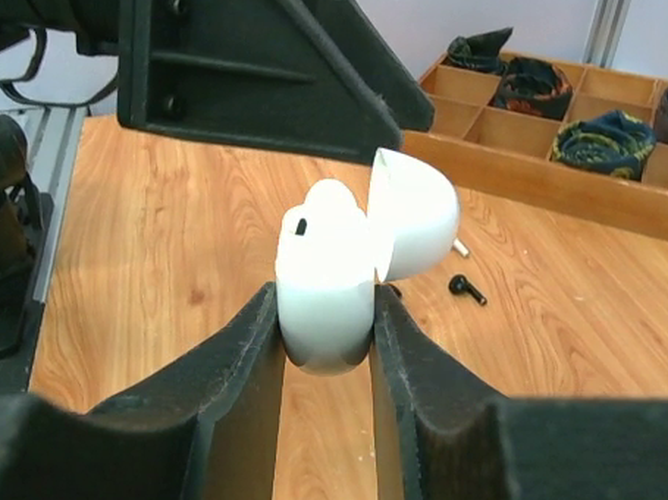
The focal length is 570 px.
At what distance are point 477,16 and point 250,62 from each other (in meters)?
0.677

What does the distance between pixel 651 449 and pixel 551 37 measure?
2.914 ft

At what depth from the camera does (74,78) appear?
696mm

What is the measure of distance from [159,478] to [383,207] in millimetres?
78

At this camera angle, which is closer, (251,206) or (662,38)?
(251,206)

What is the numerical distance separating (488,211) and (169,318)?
30.2cm

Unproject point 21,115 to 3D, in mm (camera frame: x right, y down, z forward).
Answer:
(-380, -164, 696)

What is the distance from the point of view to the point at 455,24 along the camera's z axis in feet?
2.480

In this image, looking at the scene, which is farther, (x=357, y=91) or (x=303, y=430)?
(x=303, y=430)

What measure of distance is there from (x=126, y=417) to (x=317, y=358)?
5.7 centimetres

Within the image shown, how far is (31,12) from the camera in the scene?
0.223 meters

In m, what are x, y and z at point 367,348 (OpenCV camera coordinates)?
(0.007, 0.021, 0.123)

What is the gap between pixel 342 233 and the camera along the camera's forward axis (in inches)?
4.80

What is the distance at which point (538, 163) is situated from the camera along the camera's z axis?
517mm

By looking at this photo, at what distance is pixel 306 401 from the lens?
1.252 feet

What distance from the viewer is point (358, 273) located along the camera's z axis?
0.369ft

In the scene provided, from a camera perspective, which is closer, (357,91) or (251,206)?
(357,91)

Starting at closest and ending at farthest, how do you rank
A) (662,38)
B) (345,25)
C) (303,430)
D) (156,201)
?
(345,25) < (303,430) < (156,201) < (662,38)

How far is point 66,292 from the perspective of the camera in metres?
0.461

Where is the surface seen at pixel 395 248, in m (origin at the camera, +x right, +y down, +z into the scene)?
(0.012, 0.000, 0.110)

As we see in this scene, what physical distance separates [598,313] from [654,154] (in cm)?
20.8

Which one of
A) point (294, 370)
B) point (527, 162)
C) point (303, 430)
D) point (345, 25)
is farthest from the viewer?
point (527, 162)

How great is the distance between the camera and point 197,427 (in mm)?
64
